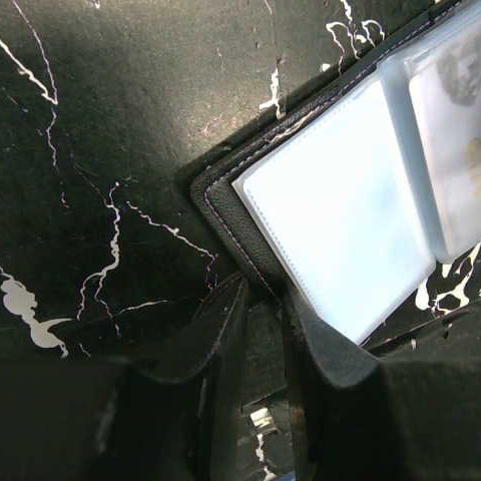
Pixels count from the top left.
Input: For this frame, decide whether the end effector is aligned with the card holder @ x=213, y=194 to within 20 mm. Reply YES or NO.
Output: NO
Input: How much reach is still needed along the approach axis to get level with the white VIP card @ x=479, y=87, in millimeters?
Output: 50
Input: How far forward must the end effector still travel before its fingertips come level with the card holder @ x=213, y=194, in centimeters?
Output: 1.0
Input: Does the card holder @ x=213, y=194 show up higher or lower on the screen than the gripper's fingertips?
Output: higher
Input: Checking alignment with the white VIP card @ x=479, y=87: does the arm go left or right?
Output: right
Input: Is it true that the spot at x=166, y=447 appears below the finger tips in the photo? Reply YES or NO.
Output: YES
